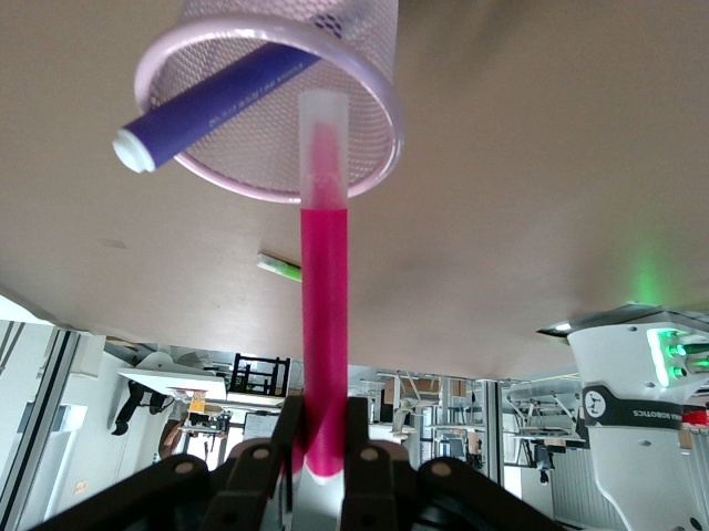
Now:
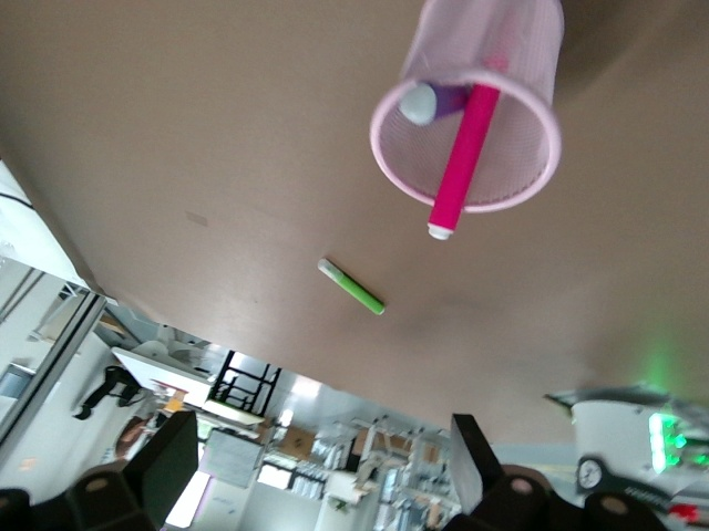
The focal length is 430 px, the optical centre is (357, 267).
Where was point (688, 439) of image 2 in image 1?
[688, 346]
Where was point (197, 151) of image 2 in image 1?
[67, 176]
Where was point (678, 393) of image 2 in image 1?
[672, 303]
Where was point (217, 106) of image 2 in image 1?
[53, 123]
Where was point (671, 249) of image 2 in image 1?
[625, 165]
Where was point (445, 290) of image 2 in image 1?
[398, 257]
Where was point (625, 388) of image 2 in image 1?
[616, 309]
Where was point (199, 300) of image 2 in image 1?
[165, 315]
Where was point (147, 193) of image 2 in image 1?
[47, 229]
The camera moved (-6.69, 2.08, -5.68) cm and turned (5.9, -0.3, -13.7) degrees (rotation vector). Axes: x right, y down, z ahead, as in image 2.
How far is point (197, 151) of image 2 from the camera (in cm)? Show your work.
Match in image 1: (67, 176)
Lens distortion: small
Without the rotation = (67, 176) rotated by (-5.9, 0.3, 13.7) degrees = (101, 158)
Parallax in x = 101 − 197 = -96 px
Pixels from centre = 101 − 357 = -256 px
Depth = (focal length × move right − pixels from centre × move ahead) / parallax = (430 × (-6.69) − (-256) × (-5.68)) / (-96) = (-2876.7 − 1454.08) / (-96) = -4330.78 / (-96) = 45.1 cm
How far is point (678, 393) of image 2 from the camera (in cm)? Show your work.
Match in image 1: (672, 303)
Lens distortion: small
Without the rotation = (672, 303) rotated by (-5.9, 0.3, 13.7) degrees = (660, 424)
Parallax in y = 424 − 393 = 31 px
Pixels from centre = 424 − 267 = 157 px
Depth = (focal length × move down − pixels from centre × move ahead) / parallax = (430 × 2.08 − 157 × (-5.68)) / 31 = (894.4 − (-891.76)) / 31 = 1786.16 / 31 = 57.6 cm
